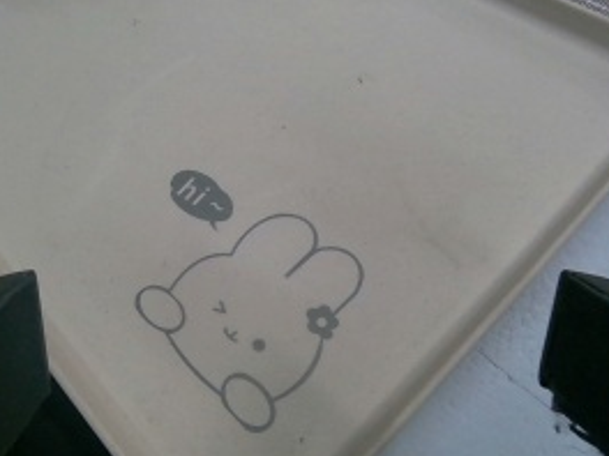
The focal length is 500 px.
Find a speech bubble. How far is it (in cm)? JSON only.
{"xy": [199, 194], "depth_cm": 20.8}
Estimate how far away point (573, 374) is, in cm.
8.6
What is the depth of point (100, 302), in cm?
18.9
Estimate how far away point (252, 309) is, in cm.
18.3
